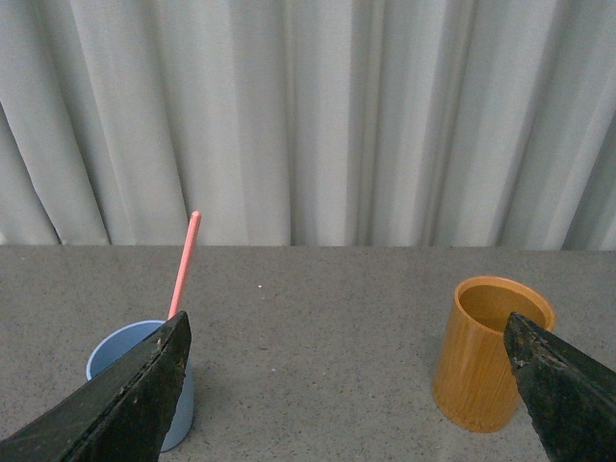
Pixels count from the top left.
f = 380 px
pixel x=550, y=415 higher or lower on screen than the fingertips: lower
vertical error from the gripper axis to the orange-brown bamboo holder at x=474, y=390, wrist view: 23 centimetres down
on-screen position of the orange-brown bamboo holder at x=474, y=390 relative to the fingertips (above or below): below
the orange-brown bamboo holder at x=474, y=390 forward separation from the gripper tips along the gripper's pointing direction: 15 centimetres
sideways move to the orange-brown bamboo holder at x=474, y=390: 14 centimetres to the right
